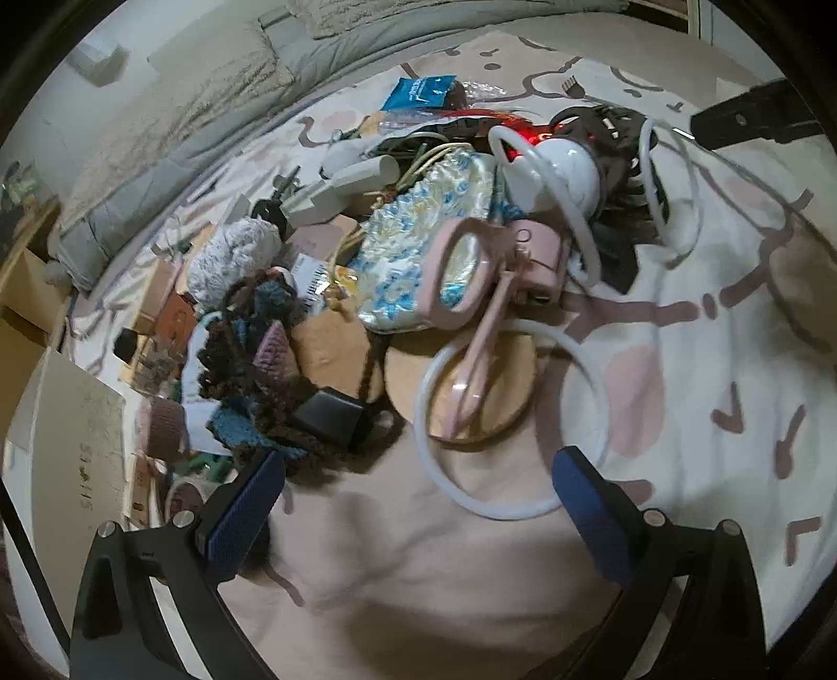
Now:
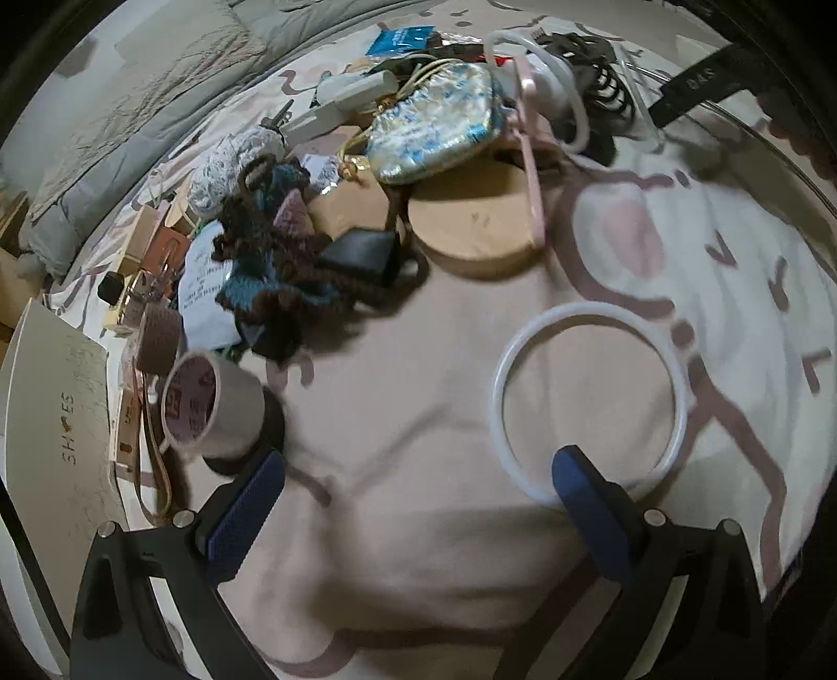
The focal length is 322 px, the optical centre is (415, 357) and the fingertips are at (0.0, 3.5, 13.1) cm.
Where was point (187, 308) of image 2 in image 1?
[188, 404]
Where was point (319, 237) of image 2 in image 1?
[297, 384]
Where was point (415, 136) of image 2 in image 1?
[399, 268]
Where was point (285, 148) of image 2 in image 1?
[284, 235]
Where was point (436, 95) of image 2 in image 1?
[435, 195]
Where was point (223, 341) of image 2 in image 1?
[218, 451]
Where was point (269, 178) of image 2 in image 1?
[252, 305]
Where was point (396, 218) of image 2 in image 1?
[374, 366]
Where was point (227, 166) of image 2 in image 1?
[222, 262]
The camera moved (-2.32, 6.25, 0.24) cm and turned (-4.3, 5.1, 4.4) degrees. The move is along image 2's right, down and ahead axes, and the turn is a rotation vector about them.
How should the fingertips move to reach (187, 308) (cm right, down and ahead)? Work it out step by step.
In image 1: (188, 404)
Lens distortion: too large to triangulate
Depth by eye ≈ 16.4 cm
Right of the camera ≈ -14.5 cm
Down from the camera ≈ -3.1 cm
Offset = (right, down, depth) - fingertips = (-14.5, -3.1, 16.4) - (0.0, 3.5, 13.1) = (-14.5, -6.6, 3.3) cm
Between the fingers? no
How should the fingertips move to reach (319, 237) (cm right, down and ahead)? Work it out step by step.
In image 1: (297, 384)
Lens distortion: too large to triangulate
Depth by eye ≈ 13.9 cm
Right of the camera ≈ -4.5 cm
Down from the camera ≈ -5.6 cm
Offset = (right, down, depth) - fingertips = (-4.5, -5.6, 13.9) - (0.0, 3.5, 13.1) = (-4.5, -9.1, 0.8) cm
Between the fingers? no
